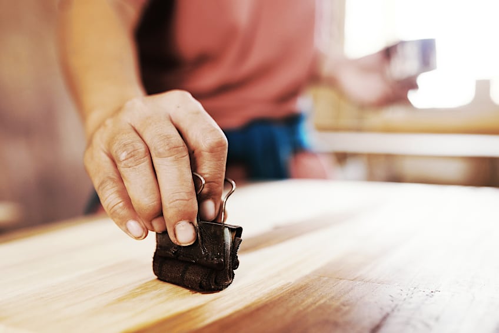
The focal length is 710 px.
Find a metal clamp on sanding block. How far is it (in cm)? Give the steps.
Location: (200, 254)
Edges: (166, 281), (237, 226)
Size in the image = √((237 - 166)² + (281 - 226)²) = 90 px
True size ≈ 4.7 cm
Distance from the camera = focal length × true size / size in the image = 710 × 4.7 / 90 = 37.1 cm
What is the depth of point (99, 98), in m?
0.47
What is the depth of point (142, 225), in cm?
38.5
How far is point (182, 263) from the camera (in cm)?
38.1
